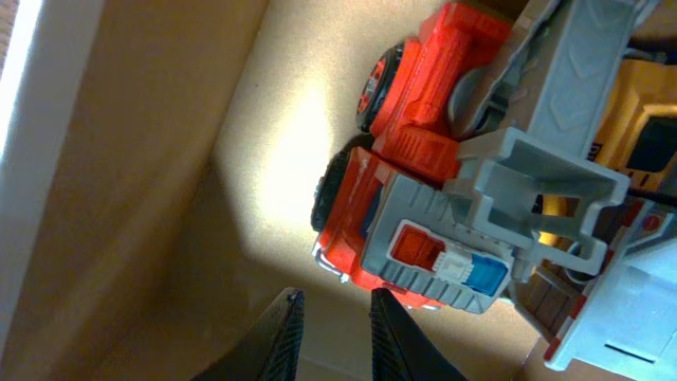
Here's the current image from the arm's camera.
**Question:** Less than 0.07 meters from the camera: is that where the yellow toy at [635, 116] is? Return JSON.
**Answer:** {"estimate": false}

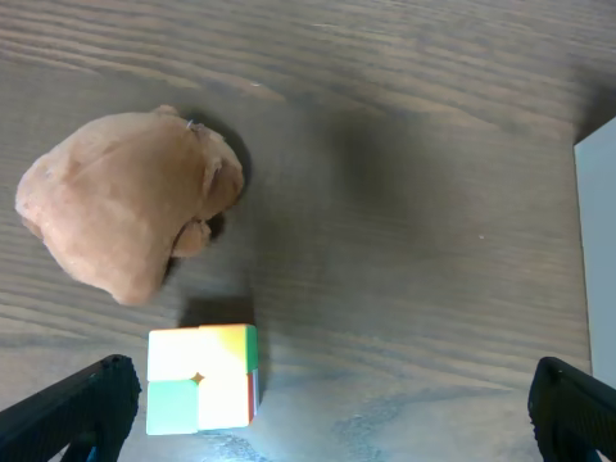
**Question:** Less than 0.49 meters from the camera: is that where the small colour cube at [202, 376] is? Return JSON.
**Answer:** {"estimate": true}

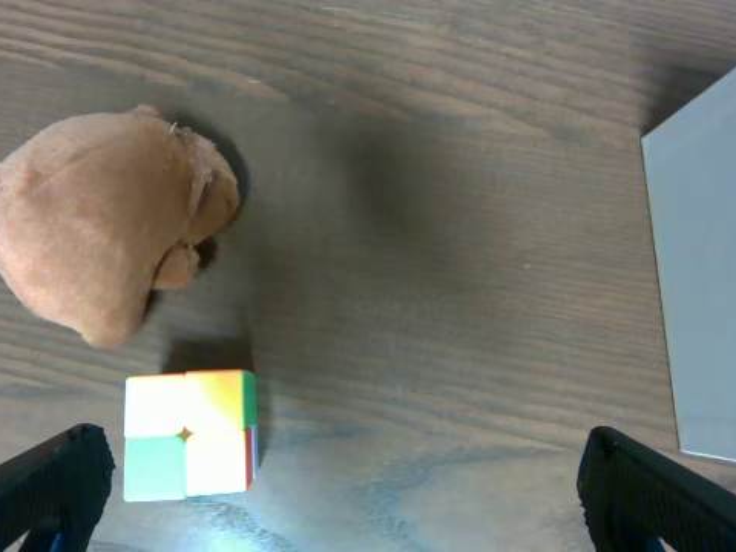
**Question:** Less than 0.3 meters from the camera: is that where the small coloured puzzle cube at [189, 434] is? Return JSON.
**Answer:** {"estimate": true}

